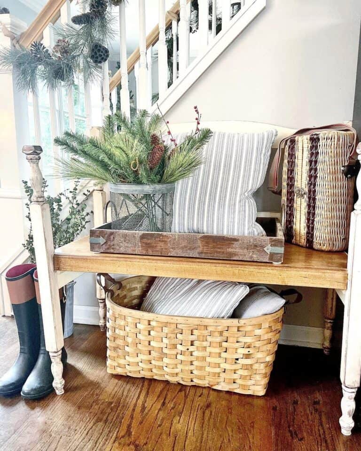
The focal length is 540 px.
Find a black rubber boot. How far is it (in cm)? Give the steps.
Location: (43, 362)
Opposite edges: (36, 272), (37, 398)
Apparent size = √((37 - 36)² + (398 - 272)²) = 126 px
Real size ≈ 39.7 cm
Depth = focal length × real size / apparent size = 540 × 39.7 / 126 = 170.1 cm
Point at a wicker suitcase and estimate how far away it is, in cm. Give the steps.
Location: (317, 186)
Opposite edges: (314, 248), (319, 128)
Apparent size = √((319 - 314)² + (248 - 128)²) = 120 px
Real size ≈ 36.1 cm
Depth = focal length × real size / apparent size = 540 × 36.1 / 120 = 162.4 cm
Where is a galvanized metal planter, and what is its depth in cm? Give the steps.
Location: (142, 206)
Opposite edges: (110, 205), (172, 208)
Apparent size = √((172 - 110)² + (208 - 205)²) = 62 px
Real size ≈ 18.2 cm
Depth = focal length × real size / apparent size = 540 × 18.2 / 62 = 158.5 cm
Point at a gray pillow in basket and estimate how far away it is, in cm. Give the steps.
Location: (194, 298)
Opposite edges: (145, 298), (247, 292)
Apparent size = √((247 - 145)² + (298 - 292)²) = 102 px
Real size ≈ 32.8 cm
Depth = focal length × real size / apparent size = 540 × 32.8 / 102 = 173.6 cm
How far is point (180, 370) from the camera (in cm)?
169.7
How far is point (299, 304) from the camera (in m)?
1.996
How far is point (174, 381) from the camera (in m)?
1.728
